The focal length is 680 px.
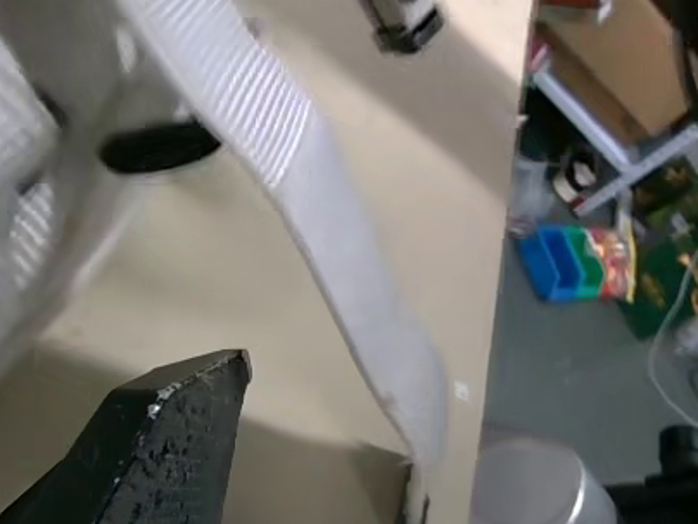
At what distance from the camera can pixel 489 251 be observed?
0.728ft

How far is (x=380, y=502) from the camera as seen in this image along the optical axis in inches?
5.86

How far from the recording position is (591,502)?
1.107ft

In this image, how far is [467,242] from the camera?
21.7 cm

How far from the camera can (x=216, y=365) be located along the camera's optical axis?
91 millimetres

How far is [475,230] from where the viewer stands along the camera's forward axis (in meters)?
0.223

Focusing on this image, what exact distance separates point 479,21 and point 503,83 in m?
0.032

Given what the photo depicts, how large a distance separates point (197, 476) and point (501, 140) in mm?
207

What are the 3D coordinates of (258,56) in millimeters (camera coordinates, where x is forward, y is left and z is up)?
(91, 11, 26)

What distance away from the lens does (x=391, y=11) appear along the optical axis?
0.435 ft

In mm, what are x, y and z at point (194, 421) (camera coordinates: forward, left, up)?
(83, 18, -19)

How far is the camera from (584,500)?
0.334 metres

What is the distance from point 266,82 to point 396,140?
13.2cm

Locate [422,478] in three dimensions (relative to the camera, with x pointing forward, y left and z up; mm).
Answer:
(148, -16, -48)

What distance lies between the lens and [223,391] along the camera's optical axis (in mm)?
93

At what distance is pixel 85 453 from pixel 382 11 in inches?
3.91
